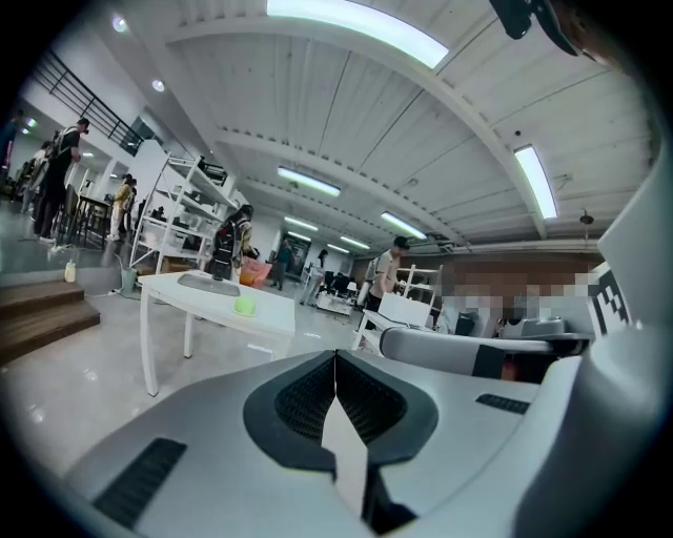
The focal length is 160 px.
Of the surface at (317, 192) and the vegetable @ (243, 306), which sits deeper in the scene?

surface at (317, 192)

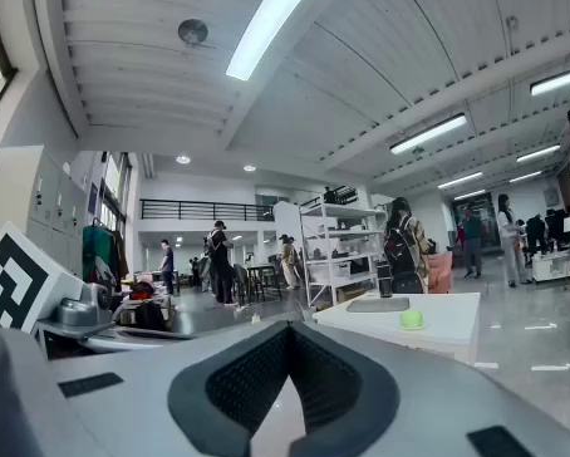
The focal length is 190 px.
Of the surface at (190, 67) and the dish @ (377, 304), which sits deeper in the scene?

surface at (190, 67)

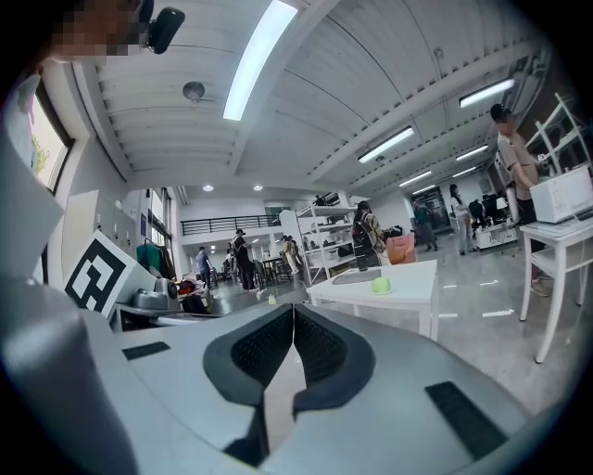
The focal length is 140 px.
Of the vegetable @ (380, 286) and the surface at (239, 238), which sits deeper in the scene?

surface at (239, 238)

